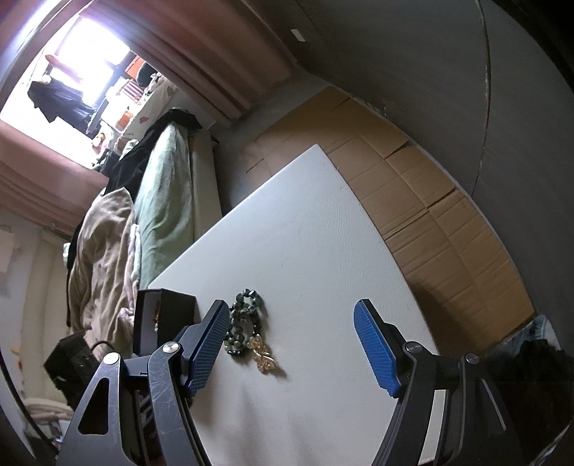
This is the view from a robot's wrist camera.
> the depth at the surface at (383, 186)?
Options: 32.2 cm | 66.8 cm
66.8 cm
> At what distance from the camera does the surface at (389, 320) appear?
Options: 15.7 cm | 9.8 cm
15.7 cm
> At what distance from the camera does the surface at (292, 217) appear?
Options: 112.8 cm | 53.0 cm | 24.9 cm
24.9 cm
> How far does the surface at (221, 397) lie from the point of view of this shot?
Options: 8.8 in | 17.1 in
8.8 in
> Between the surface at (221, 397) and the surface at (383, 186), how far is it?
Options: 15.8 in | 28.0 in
28.0 in
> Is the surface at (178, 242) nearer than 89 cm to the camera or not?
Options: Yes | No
Yes
